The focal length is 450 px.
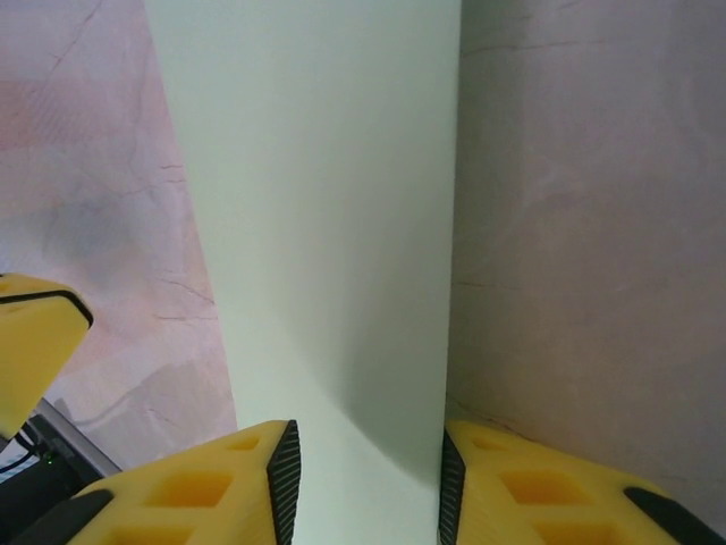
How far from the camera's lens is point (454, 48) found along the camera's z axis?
0.070 m

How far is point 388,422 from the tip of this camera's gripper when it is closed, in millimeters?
16

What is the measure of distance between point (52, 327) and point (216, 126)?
3.38 inches

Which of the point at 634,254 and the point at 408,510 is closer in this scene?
the point at 634,254

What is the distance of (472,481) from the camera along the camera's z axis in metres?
0.065

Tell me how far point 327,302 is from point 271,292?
0.070ft

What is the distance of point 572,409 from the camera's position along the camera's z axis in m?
0.079

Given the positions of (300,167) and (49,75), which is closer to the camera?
(300,167)

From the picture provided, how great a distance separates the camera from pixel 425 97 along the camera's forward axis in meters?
0.075

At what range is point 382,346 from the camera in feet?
0.333

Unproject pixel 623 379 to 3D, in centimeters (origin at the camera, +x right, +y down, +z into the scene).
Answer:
(4.3, 1.7, 7.2)

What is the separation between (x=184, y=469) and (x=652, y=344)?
0.075 m

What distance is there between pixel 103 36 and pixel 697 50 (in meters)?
0.149

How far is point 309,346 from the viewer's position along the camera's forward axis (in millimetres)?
119

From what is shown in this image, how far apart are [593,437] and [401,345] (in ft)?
0.132

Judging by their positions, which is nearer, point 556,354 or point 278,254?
point 556,354

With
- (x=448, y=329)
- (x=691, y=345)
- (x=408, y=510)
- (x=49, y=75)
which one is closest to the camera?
(x=691, y=345)

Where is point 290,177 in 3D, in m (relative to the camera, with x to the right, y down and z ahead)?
(-0.015, -0.022, 0.102)

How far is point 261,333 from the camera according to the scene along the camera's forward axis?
0.437 ft

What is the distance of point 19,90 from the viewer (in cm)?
18.9

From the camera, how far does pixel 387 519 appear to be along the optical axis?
120mm

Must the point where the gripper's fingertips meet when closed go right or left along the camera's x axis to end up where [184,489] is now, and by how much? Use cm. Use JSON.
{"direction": "left", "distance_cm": 2.9}

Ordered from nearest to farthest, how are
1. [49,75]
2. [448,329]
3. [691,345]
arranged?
[691,345] → [448,329] → [49,75]

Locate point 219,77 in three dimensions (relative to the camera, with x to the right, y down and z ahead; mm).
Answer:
(-33, -47, 106)

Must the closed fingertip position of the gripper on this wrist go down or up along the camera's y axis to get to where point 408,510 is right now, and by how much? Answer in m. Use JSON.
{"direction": "down", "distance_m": 0.025}

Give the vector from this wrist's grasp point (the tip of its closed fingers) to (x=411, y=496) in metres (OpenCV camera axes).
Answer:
(0.012, 0.020, 0.017)

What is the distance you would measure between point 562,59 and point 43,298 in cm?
15.8
